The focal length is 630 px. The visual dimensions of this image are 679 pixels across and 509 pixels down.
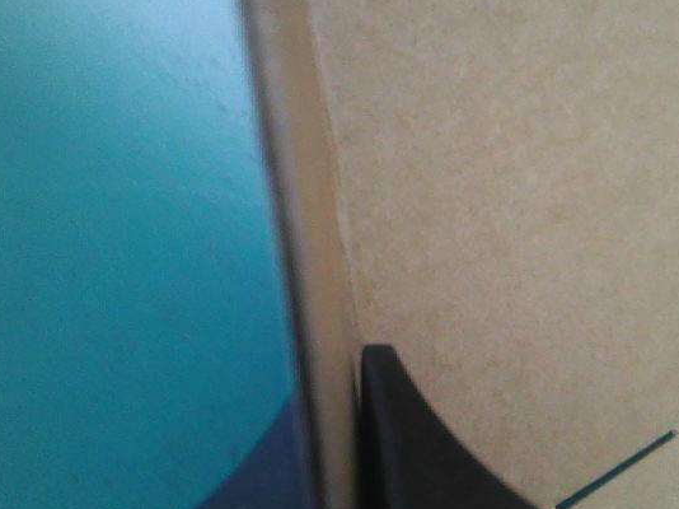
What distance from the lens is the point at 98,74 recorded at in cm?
35.1

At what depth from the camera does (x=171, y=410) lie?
0.341m

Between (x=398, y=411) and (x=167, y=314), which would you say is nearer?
(x=398, y=411)

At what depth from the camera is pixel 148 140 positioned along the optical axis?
34.3 centimetres

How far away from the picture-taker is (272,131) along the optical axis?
0.324m

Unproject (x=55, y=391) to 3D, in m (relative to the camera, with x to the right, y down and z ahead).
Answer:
(-0.159, 0.076, 0.361)

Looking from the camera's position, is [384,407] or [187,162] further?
[187,162]

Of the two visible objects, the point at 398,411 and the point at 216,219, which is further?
the point at 216,219

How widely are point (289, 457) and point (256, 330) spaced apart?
248 mm

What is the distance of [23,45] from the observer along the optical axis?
14.29 inches

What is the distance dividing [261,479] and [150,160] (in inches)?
11.53

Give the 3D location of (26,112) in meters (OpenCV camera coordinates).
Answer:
(-0.180, -0.082, 0.363)

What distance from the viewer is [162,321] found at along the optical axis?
0.341 m

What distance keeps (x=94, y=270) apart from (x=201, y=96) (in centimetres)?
11.4

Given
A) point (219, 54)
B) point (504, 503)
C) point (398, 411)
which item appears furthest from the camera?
point (219, 54)

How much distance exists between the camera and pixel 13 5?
14.34 inches

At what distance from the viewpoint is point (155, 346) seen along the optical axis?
34.3 cm

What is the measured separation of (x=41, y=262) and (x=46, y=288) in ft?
0.049

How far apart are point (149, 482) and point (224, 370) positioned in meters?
0.075

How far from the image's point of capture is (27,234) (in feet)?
1.196

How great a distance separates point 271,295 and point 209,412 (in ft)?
0.232

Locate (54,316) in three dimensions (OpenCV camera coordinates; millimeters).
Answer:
(-161, 35, 361)

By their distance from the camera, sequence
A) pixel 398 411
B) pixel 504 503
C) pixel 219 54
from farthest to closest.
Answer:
pixel 219 54
pixel 398 411
pixel 504 503
